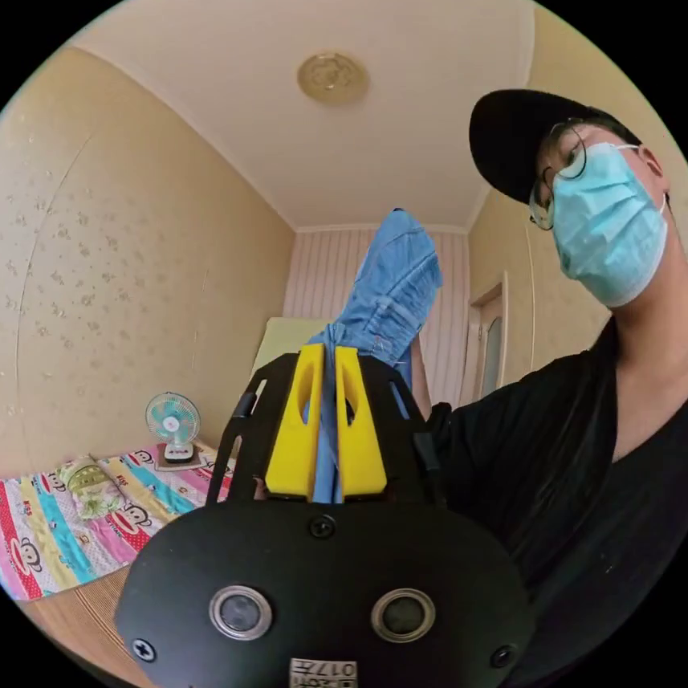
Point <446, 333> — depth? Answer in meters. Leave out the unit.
2.23
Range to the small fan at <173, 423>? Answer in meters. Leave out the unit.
1.00
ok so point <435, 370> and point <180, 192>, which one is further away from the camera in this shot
point <435, 370>
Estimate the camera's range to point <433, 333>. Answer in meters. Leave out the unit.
2.25
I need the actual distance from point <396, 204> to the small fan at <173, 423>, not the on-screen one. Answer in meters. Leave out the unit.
2.51
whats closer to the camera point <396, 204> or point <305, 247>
point <396, 204>
